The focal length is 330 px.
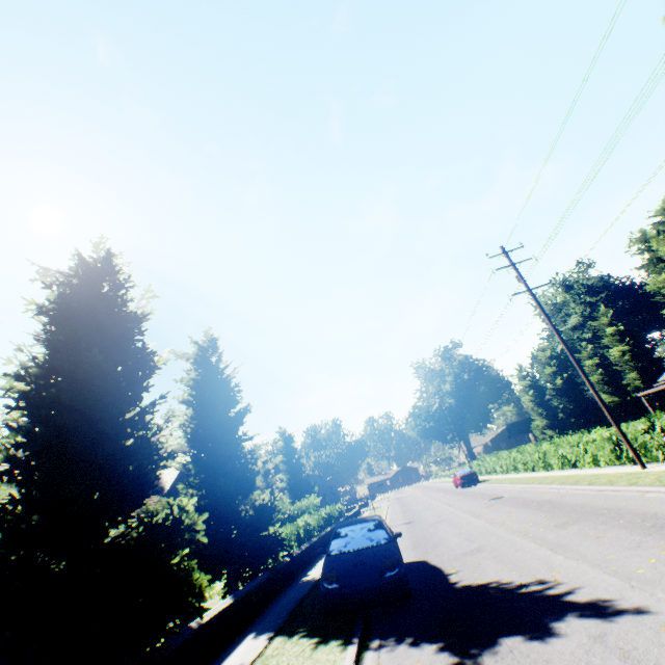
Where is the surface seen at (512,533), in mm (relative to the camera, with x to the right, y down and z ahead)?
(5464, 6094, 10078)

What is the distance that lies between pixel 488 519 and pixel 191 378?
13.5 m

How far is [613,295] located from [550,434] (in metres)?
33.4

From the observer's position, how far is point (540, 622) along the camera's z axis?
4781 millimetres

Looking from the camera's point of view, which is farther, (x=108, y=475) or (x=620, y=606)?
(x=108, y=475)

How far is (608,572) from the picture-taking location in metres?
5.71

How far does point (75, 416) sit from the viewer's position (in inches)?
263

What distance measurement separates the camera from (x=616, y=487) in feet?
38.1

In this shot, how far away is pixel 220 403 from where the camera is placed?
13219mm

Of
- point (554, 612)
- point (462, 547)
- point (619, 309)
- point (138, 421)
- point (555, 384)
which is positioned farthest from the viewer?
point (619, 309)

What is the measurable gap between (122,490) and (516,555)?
9181 millimetres

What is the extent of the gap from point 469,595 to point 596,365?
5238 centimetres

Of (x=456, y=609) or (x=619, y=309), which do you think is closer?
(x=456, y=609)

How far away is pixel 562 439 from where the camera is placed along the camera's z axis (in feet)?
67.3

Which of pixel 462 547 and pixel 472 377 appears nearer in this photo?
pixel 462 547

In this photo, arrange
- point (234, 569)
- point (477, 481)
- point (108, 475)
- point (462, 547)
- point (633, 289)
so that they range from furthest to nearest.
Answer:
point (633, 289) > point (477, 481) > point (234, 569) > point (462, 547) > point (108, 475)

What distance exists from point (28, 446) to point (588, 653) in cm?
956

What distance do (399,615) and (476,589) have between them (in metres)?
1.63

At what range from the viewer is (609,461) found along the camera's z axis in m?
16.7

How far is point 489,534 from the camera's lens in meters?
10.8

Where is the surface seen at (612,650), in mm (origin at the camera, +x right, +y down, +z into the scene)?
(3173, 3609, 3768)

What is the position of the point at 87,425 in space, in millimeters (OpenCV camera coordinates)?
(-5065, 1925, 6883)

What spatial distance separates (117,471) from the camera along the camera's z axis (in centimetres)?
679
